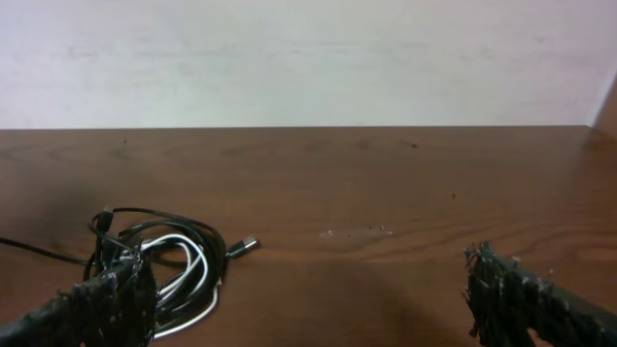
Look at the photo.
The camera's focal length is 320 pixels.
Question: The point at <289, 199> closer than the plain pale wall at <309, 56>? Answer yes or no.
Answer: yes

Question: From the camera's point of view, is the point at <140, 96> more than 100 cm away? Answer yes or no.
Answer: no

